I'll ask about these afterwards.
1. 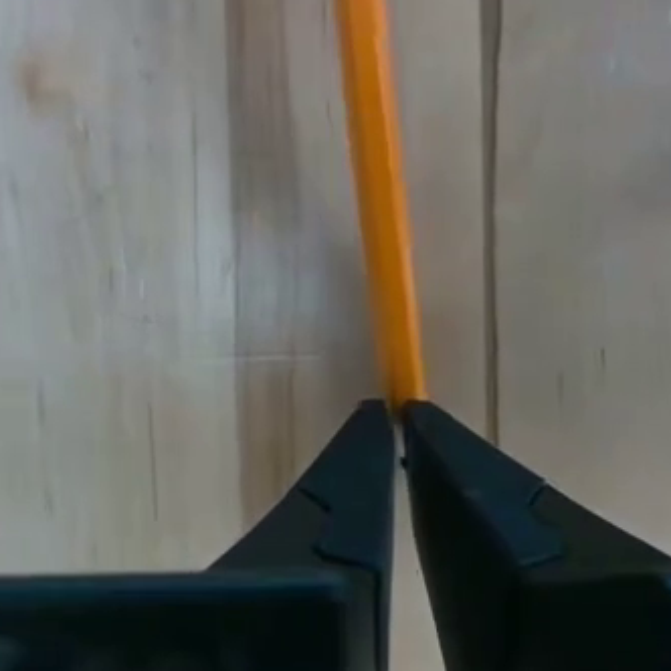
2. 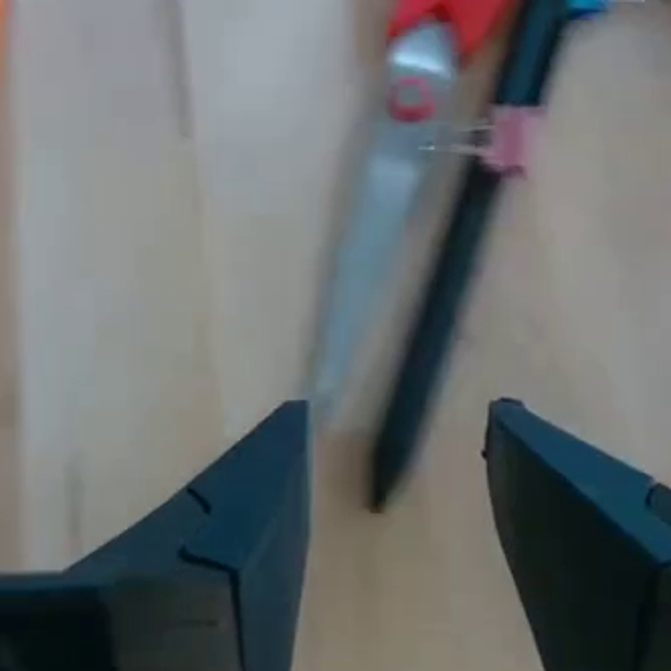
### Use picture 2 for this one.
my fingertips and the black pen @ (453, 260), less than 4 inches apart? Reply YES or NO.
YES.

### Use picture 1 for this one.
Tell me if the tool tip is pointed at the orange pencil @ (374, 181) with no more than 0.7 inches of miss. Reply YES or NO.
NO.

